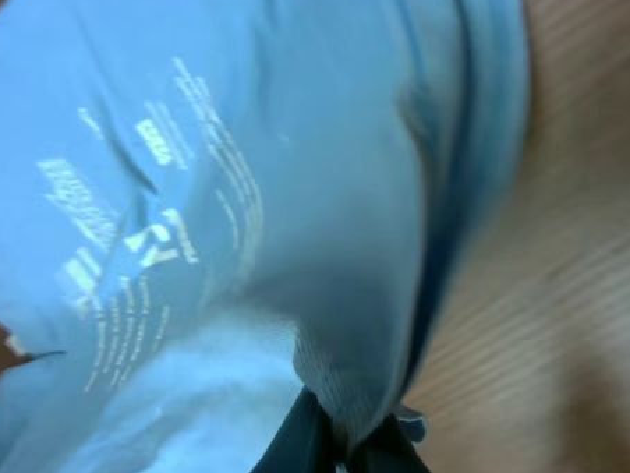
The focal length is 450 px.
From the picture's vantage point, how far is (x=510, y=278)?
32.7 centimetres

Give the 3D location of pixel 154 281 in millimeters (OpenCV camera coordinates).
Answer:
(-157, 44, 452)

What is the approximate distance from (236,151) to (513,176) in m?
0.212

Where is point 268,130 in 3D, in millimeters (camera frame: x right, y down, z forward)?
(-35, -81, 349)

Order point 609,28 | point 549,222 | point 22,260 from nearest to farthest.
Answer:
point 609,28 < point 549,222 < point 22,260

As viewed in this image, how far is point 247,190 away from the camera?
0.377 meters

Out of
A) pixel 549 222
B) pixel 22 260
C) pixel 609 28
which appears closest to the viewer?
pixel 609 28

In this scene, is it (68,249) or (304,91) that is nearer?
(304,91)

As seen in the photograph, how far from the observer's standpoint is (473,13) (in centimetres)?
27.3

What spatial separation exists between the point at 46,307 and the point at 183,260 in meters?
0.216

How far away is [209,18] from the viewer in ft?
1.096

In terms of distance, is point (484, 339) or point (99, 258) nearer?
point (484, 339)

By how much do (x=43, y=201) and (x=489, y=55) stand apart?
440 millimetres

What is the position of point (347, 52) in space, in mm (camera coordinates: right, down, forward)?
(23, -125, 304)

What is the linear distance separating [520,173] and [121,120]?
330 millimetres

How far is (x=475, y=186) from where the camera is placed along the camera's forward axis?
312 millimetres

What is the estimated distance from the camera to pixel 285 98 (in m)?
0.334

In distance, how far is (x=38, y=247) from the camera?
0.502m

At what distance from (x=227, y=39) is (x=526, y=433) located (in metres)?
0.392

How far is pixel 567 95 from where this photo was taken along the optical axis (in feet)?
0.896

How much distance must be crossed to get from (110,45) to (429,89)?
0.873 feet

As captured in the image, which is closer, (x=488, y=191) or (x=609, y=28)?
(x=609, y=28)

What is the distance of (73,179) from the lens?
44.9 cm
